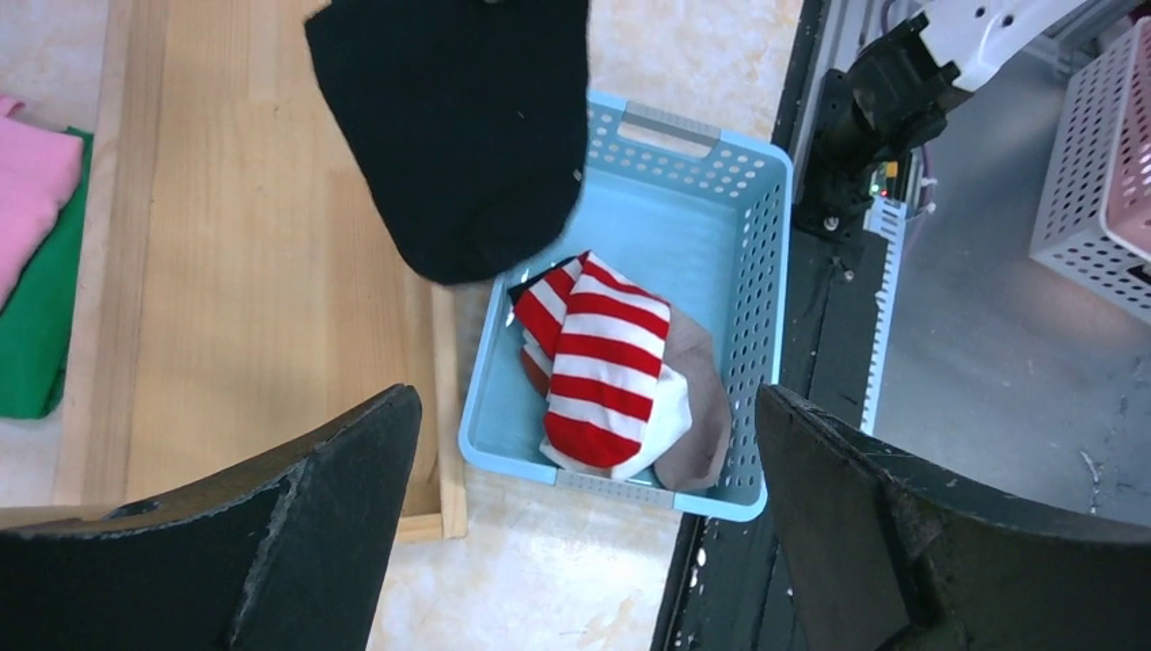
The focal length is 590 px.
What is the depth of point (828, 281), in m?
0.545
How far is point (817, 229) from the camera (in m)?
0.552
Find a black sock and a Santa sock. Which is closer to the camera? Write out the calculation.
Black sock: pixel (449, 75), depth ≈ 17.7 cm
Santa sock: pixel (612, 326), depth ≈ 41.0 cm
Depths: 17.7 < 41.0
Closer: black sock
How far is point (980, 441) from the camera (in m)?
0.530
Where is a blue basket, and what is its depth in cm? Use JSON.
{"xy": [682, 217], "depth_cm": 53.5}
